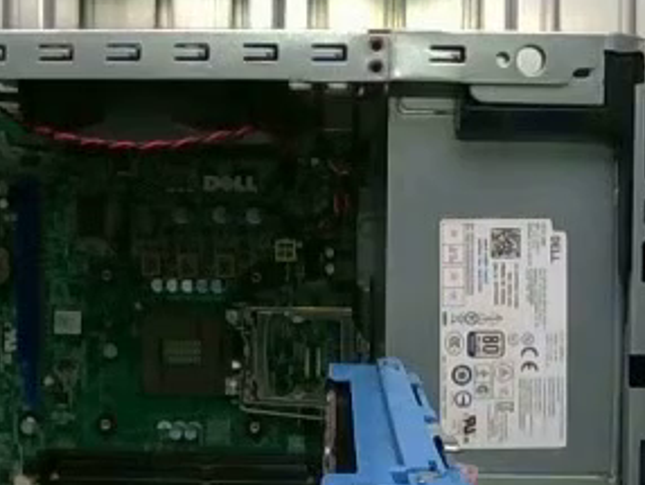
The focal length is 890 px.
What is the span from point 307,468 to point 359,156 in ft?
0.51

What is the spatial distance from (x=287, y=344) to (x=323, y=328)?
19 millimetres

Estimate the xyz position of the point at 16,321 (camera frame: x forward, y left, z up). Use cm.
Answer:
(44.3, 15.1, -3.9)

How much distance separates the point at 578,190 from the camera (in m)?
0.30

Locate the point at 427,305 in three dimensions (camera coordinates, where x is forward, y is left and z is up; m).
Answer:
(0.301, -0.035, -0.021)

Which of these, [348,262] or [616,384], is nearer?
[616,384]

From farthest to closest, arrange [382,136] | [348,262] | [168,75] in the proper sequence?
1. [348,262]
2. [382,136]
3. [168,75]

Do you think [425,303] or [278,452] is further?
[278,452]

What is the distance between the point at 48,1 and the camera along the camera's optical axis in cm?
46.1

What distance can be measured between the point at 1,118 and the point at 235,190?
12.3 cm

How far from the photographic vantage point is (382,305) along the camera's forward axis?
31.4 centimetres

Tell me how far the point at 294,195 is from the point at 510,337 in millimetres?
168

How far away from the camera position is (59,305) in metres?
0.45

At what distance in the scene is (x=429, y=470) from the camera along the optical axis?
6.16 inches

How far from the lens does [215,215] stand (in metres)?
0.44

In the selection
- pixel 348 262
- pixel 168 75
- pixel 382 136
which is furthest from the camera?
pixel 348 262

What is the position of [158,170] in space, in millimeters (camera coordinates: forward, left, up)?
(442, 81, 36)

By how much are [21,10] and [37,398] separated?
0.654 ft

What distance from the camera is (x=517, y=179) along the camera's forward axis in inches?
11.74

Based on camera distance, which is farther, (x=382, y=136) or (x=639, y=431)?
(x=382, y=136)

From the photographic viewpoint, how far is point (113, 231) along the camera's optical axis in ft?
1.46

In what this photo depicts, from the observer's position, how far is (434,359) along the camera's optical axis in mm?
301

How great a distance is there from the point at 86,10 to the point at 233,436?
23.2cm
